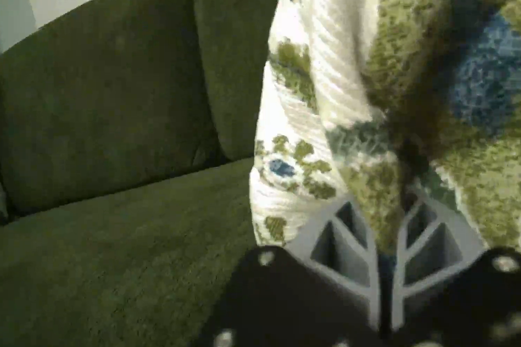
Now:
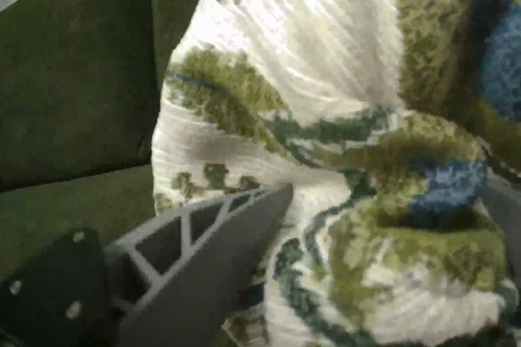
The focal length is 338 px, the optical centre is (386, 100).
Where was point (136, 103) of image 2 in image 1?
[189, 113]
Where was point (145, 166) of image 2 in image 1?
[207, 169]
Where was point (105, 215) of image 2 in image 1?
[183, 213]
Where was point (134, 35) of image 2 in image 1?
[181, 48]
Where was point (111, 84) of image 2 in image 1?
[162, 96]
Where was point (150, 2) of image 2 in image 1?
[194, 16]
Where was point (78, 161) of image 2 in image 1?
[131, 171]
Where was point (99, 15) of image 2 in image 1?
[145, 31]
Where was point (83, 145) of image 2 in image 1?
[136, 155]
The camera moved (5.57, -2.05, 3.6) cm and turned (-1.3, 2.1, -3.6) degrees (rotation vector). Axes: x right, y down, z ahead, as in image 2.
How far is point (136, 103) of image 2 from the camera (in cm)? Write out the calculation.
Same point in image 1: (189, 113)
Lens distortion: too large to triangulate
Depth ≈ 57.1 cm
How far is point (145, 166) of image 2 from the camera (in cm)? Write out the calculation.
Same point in image 1: (207, 169)
Lens distortion: too large to triangulate
Depth ≈ 54.7 cm
